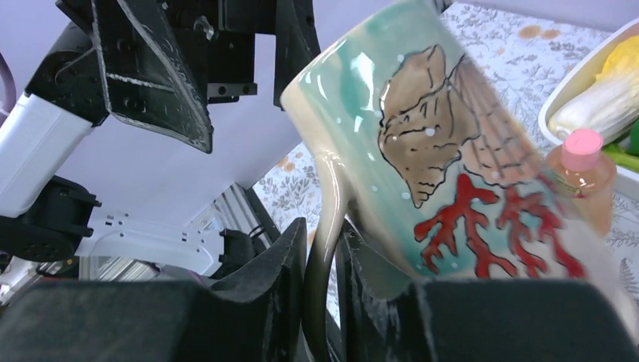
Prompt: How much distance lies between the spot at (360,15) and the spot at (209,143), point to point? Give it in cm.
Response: I get 75.1cm.

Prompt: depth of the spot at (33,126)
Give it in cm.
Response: Maybe 29.2cm.

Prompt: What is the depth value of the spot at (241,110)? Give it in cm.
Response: It's about 77.1cm away.

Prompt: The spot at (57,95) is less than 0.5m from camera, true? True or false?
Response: True

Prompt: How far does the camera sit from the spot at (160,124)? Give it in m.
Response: Estimated at 0.171m.

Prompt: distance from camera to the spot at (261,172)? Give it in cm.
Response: 90.3cm from the camera.

